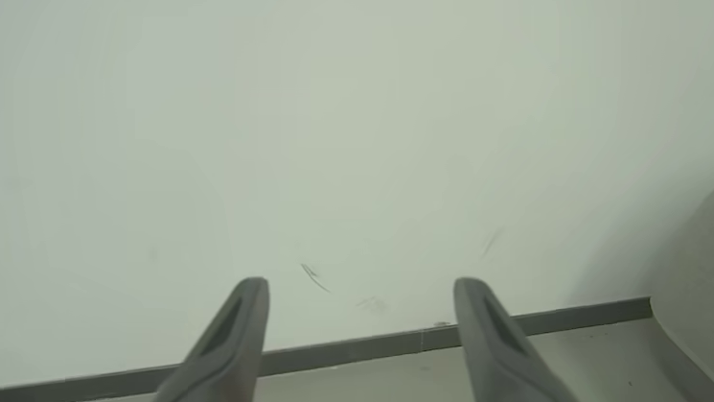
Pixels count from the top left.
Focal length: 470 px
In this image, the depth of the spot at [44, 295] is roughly 23.7 in.
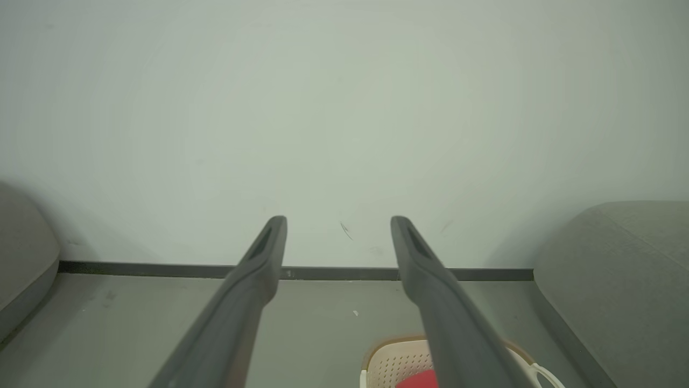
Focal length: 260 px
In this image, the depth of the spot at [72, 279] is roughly 25.9 in.
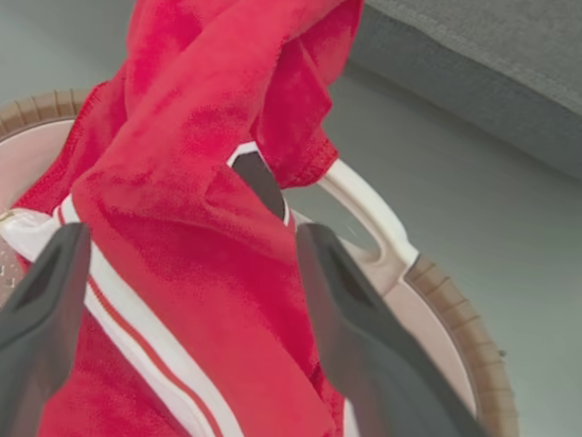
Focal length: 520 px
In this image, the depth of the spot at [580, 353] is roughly 14.7 in.
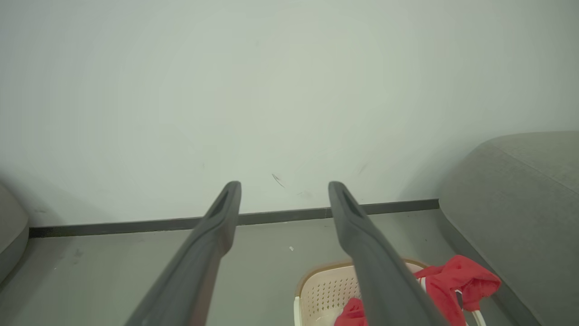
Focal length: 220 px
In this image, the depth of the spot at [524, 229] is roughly 15.2 in.
